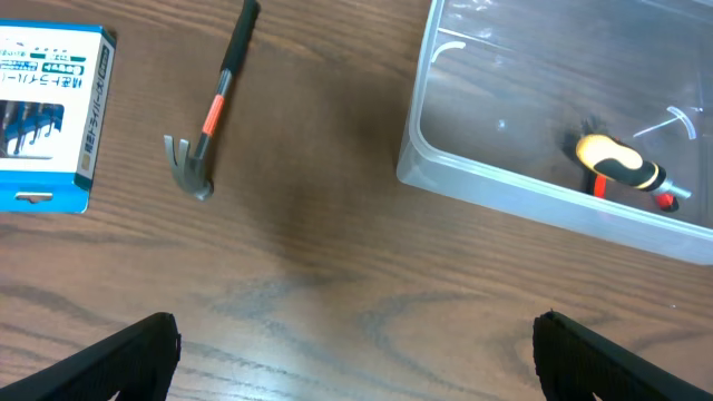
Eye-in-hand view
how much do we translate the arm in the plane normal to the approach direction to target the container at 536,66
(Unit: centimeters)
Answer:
right: 17.5 cm, then up: 3.5 cm
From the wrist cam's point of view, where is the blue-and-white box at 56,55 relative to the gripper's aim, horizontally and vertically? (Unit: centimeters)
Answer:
left: 23.4 cm, then up: 5.1 cm
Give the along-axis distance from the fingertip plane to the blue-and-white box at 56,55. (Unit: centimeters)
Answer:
22.7 cm
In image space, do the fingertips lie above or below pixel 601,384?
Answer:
above
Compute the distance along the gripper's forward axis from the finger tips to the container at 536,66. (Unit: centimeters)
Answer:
30.5 cm
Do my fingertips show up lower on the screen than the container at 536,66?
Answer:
yes
